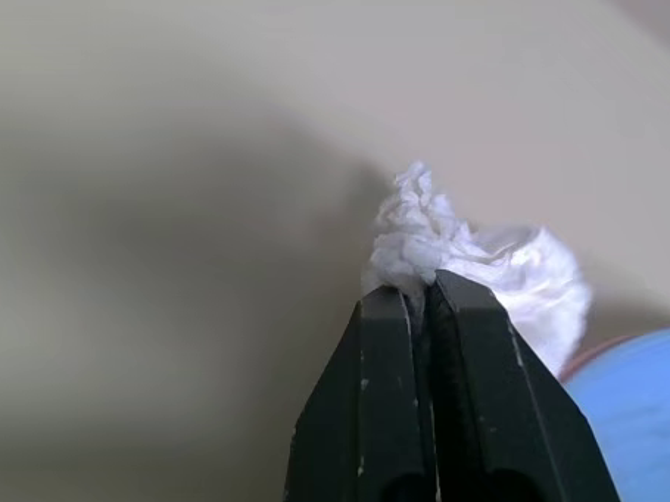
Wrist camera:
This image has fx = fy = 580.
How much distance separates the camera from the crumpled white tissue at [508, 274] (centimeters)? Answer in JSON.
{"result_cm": 11.3}
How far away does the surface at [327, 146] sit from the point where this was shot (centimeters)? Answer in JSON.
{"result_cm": 16.0}
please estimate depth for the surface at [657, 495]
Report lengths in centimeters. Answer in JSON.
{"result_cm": 14.6}
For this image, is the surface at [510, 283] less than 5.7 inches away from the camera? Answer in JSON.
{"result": true}
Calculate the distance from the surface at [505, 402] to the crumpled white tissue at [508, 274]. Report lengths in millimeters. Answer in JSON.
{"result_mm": 53}
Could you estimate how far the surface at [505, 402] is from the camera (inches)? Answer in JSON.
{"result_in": 2.5}
